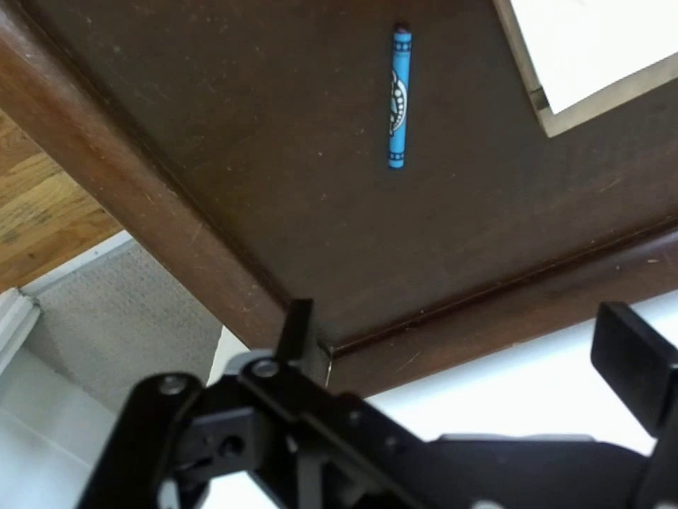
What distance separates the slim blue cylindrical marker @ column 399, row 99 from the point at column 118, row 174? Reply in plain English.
The 3D distance between the slim blue cylindrical marker @ column 399, row 99 and the point at column 118, row 174 comes to 16.1 cm.
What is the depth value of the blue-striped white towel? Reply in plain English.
I can't tell, because I don't see any blue-striped white towel.
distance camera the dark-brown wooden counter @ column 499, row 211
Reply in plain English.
In this image, the depth of the dark-brown wooden counter @ column 499, row 211 is roughly 32.6 cm.
